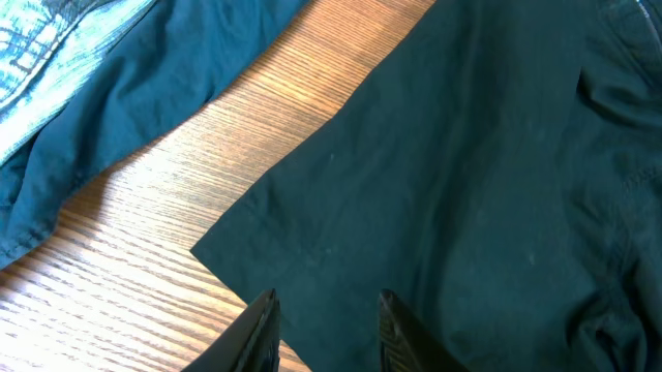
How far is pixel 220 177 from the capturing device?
0.731 ft

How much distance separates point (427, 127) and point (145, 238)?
208 millimetres

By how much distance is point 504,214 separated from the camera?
0.25 m

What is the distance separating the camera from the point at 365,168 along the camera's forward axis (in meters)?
0.24

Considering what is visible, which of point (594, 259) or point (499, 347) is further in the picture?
point (594, 259)

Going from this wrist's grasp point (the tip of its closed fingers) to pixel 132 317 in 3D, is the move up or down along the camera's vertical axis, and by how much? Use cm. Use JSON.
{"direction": "down", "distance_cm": 4.8}

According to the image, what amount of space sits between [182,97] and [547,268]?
291mm

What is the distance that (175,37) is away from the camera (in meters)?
0.21

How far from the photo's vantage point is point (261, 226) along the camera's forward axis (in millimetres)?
223

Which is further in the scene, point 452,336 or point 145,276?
point 452,336

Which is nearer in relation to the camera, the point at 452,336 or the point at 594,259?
the point at 452,336

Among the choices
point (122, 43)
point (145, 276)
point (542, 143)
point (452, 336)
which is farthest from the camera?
point (542, 143)

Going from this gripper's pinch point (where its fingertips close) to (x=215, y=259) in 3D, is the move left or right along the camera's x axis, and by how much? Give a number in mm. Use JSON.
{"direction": "left", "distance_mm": 75}

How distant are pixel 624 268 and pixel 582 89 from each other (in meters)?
0.15

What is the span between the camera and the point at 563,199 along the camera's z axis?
26.9cm

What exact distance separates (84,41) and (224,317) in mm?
180

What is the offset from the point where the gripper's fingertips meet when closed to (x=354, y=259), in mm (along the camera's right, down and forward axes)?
(17, 18, 143)

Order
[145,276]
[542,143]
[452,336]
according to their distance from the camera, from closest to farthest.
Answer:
[145,276]
[452,336]
[542,143]

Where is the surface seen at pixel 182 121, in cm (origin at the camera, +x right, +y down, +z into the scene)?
(-9.6, -4.2, 21.6)

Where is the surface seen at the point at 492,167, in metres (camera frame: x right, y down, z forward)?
(0.123, -0.015, 0.254)

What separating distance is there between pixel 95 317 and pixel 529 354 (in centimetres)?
30.2

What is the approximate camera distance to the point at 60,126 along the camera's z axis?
174 millimetres

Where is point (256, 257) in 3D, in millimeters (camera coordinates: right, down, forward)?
(-50, 47, 223)

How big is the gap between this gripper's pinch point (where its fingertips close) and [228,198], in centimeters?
14.7

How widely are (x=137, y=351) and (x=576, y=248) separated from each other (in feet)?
1.08

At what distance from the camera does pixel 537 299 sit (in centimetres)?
25.5

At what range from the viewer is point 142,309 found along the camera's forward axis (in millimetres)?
209
